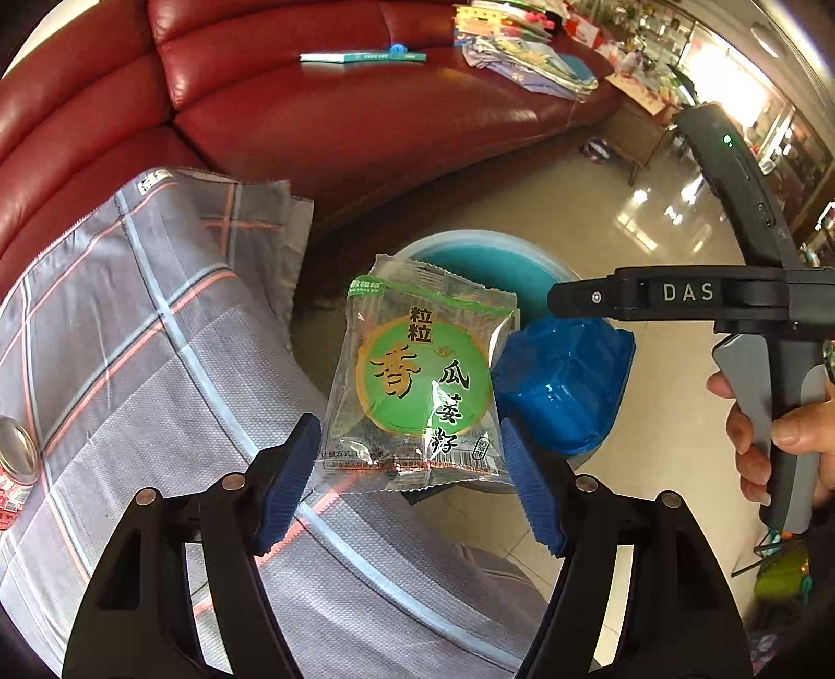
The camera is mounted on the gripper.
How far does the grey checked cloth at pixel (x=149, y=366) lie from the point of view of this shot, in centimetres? 14.7 centimetres.
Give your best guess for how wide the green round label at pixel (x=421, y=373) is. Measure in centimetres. 4.8 centimetres.
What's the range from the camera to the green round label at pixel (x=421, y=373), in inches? 4.4 inches.
